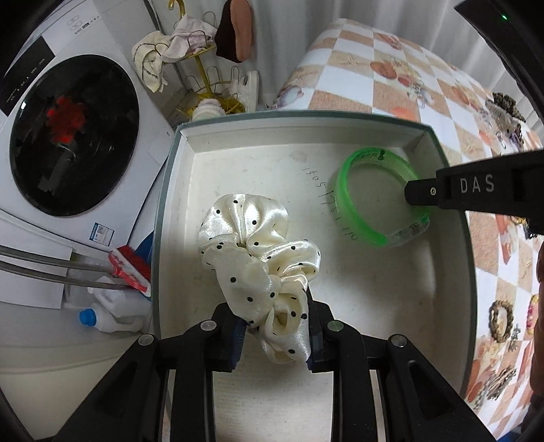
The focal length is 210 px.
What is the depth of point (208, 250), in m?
0.107
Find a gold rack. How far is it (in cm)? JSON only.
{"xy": [202, 73], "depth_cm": 60.4}
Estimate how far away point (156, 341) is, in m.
0.063
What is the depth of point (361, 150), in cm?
14.0
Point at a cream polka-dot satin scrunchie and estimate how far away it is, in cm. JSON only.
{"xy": [258, 265], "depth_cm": 9.8}
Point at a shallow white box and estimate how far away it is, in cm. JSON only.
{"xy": [238, 170], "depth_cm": 15.6}
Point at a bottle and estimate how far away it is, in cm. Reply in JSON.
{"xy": [109, 316], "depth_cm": 50.8}
